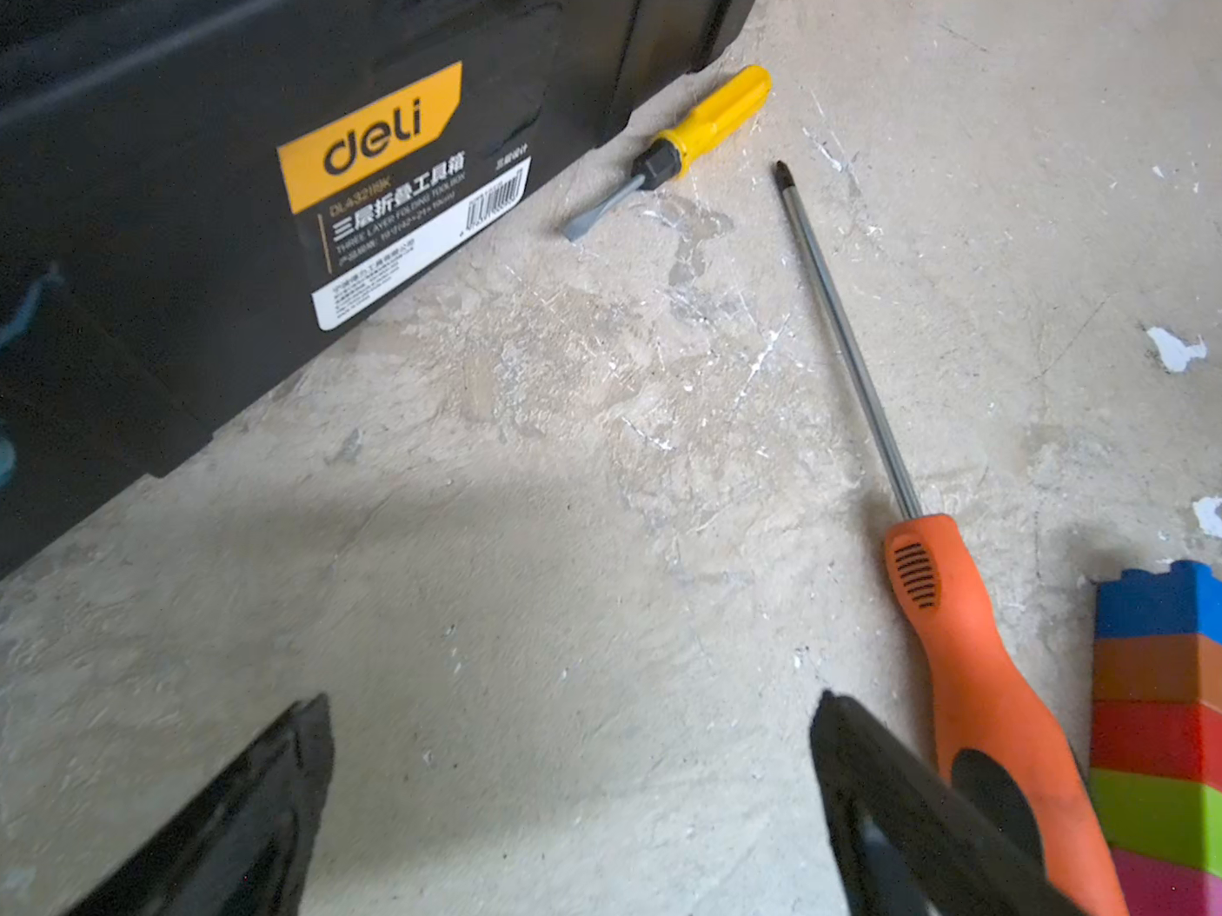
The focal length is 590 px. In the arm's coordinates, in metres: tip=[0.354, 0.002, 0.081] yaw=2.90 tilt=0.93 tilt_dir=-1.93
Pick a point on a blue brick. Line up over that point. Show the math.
Blue brick: pixel (1174, 601)
Going straight down, the gripper lands at: (539, 722)
Gap right in the image ≈ 0.191 m
Gap up in the image ≈ 0.030 m
Image right, in the arm's axes = (cos(yaw), sin(yaw)) = (cos(2.90), sin(2.90)) = (-0.971, 0.239)
Image up, in the arm's axes = (-sin(yaw), cos(yaw)) = (-0.239, -0.971)
Move = gap right * image right + gap up * image up = 0.191 * (-0.971, 0.239) + 0.030 * (-0.239, -0.971) = (-0.193, 0.017) m
Target = tip + move = (0.354, 0.002) + (-0.193, 0.017) = (0.161, 0.019) m
Distance to move = sqrt((-0.193)^2 + 0.017^2) = 0.194 m
Lined up before moving (within 0.02 m)? 0.194 >= 0.02, so no
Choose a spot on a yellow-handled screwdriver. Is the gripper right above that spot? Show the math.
Yellow-handled screwdriver: pixel (734, 102)
Going straight down, the gripper lands at: (539, 722)
Gap right in the image ≈ 0.074 m
Gap up in the image ≈ 0.217 m
Image right, in the arm's axes = (cos(yaw), sin(yaw)) = (cos(2.90), sin(2.90)) = (-0.971, 0.239)
Image up, in the arm's axes = (-sin(yaw), cos(yaw)) = (-0.239, -0.971)
Move = gap right * image right + gap up * image up = 0.074 * (-0.971, 0.239) + 0.217 * (-0.239, -0.971) = (-0.124, -0.193) m
Target = tip + move = (0.354, 0.002) + (-0.124, -0.193) = (0.230, -0.191) m
Distance to move = sqrt((-0.124)^2 + (-0.193)^2) = 0.229 m
Lined up (within 0.02 m)? 0.229 >= 0.02, so no
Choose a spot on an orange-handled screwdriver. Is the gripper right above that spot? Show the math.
Orange-handled screwdriver: pixel (1000, 743)
Going straight down, the gripper lands at: (539, 722)
Gap right in the image ≈ 0.118 m
Gap up in the image ≈ -0.005 m
Image right, in the arm's axes = (cos(yaw), sin(yaw)) = (cos(2.90), sin(2.90)) = (-0.971, 0.239)
Image up, in the arm's axes = (-sin(yaw), cos(yaw)) = (-0.239, -0.971)
Move = gap right * image right + gap up * image up = 0.118 * (-0.971, 0.239) + (-0.005) * (-0.239, -0.971) = (-0.113, 0.033) m
Target = tip + move = (0.354, 0.002) + (-0.113, 0.033) = (0.241, 0.035) m
Distance to move = sqrt((-0.113)^2 + 0.033^2) = 0.118 m
Lined up (within 0.02 m)? 0.118 >= 0.02, so no
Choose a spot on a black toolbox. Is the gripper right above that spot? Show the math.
Black toolbox: pixel (218, 105)
Going straight down, the gripper lands at: (539, 722)
Gap right in the image ≈ -0.063 m
Gap up in the image ≈ 0.082 m
Image right, in the arm's axes = (cos(yaw), sin(yaw)) = (cos(2.90), sin(2.90)) = (-0.971, 0.239)
Image up, in the arm's axes = (-sin(yaw), cos(yaw)) = (-0.239, -0.971)
Move = gap right * image right + gap up * image up = -0.063 * (-0.971, 0.239) + 0.082 * (-0.239, -0.971) = (0.042, -0.095) m
Target = tip + move = (0.354, 0.002) + (0.042, -0.095) = (0.396, -0.093) m
Distance to move = sqrt(0.042^2 + (-0.095)^2) = 0.104 m
Lined up (within 0.02 m)? 0.104 >= 0.02, so no
